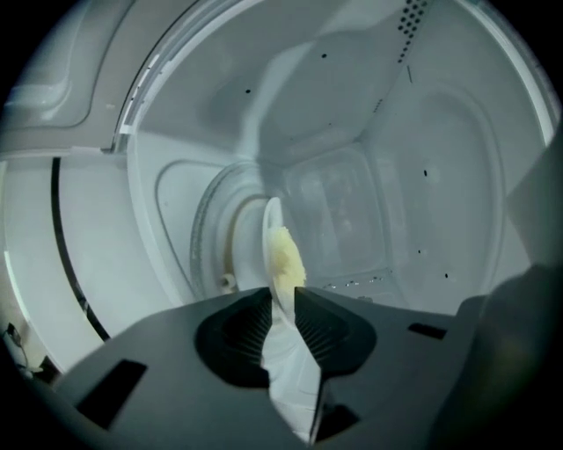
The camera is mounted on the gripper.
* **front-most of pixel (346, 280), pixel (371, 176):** Pixel (371, 176).
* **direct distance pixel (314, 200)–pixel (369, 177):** 12 cm.
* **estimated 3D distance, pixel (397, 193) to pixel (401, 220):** 4 cm.
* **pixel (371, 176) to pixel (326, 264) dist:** 21 cm.
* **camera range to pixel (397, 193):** 17 cm.
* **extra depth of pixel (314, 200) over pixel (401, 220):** 10 cm.
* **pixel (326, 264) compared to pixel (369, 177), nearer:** Pixel (369, 177).
